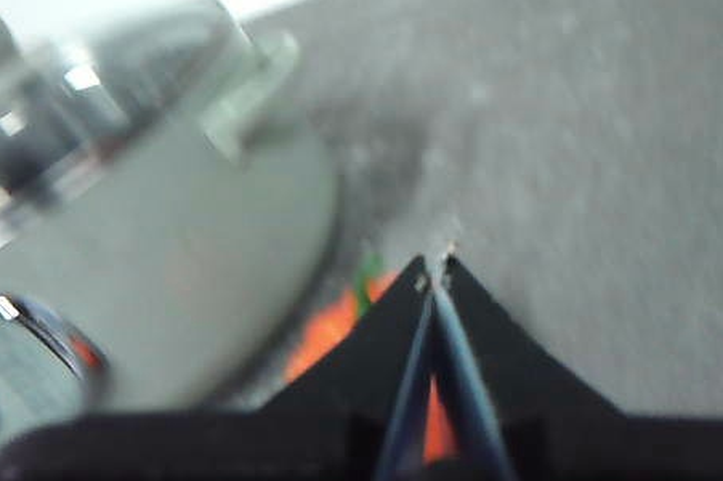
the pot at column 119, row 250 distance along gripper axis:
14.7 centimetres
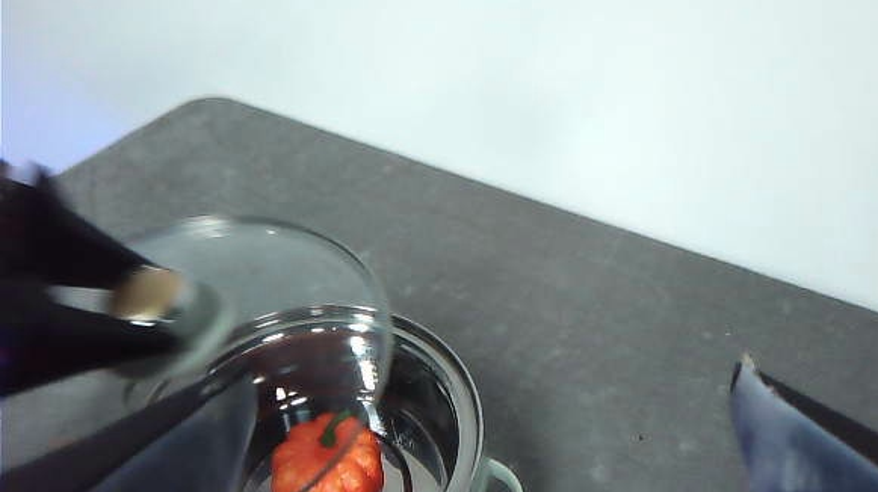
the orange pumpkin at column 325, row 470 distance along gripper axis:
25.3 centimetres
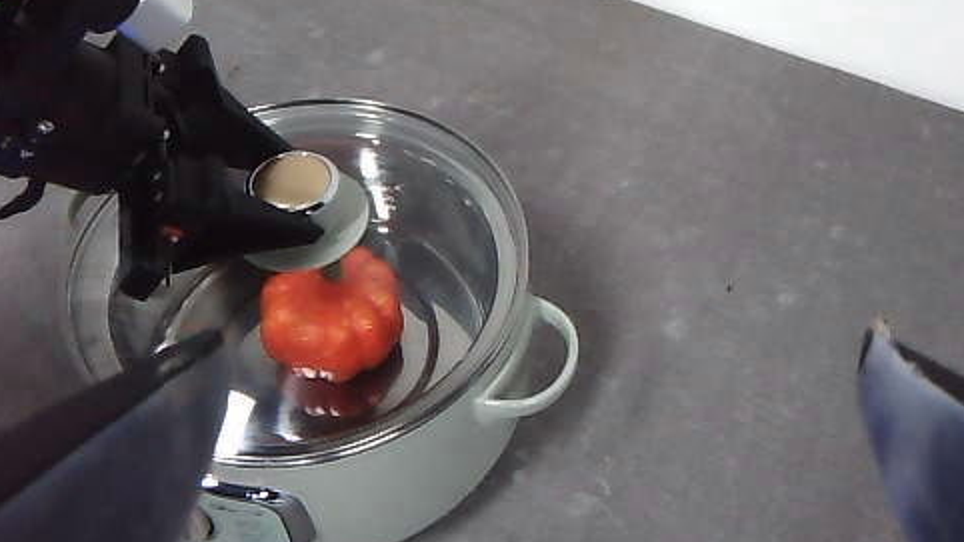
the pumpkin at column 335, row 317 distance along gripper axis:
31.7 centimetres
